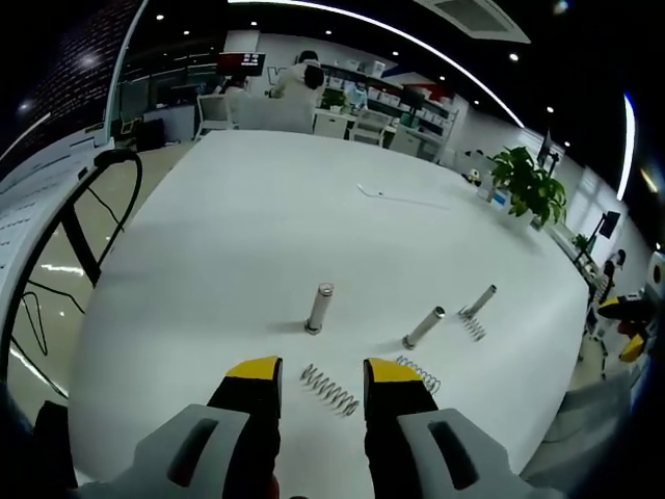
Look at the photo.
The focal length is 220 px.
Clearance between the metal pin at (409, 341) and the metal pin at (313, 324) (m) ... 0.085
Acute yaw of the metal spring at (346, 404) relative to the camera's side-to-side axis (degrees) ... 40
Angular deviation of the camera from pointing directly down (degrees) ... 52
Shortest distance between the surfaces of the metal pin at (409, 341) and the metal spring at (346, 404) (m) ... 0.079
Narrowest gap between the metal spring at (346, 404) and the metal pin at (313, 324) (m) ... 0.033
